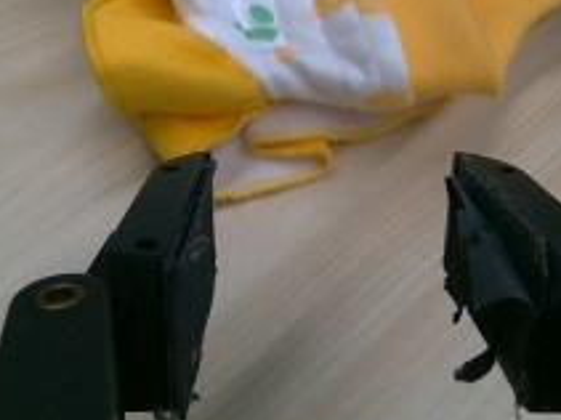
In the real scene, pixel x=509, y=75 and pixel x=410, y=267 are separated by 91 mm, point to point.
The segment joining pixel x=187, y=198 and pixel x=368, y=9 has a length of 94 mm.
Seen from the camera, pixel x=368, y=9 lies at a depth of 154 mm.
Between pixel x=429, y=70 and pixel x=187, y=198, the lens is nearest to pixel x=187, y=198.
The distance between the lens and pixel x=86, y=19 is 145 mm.
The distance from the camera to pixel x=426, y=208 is 167 mm.
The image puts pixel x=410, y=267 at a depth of 156 mm.
